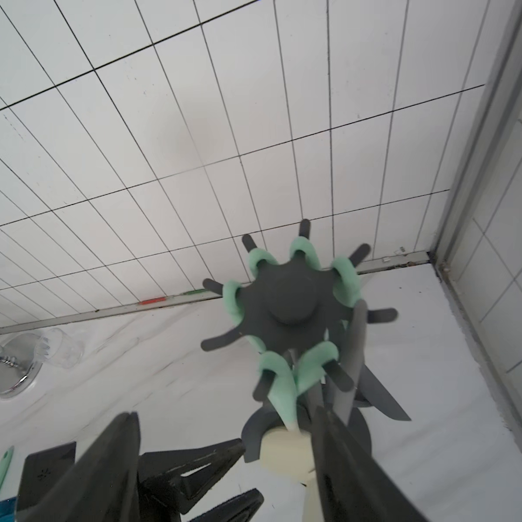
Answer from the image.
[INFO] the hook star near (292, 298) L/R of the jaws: right
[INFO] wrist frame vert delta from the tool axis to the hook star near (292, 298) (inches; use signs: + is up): 0.1
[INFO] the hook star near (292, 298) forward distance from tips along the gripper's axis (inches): 2.7
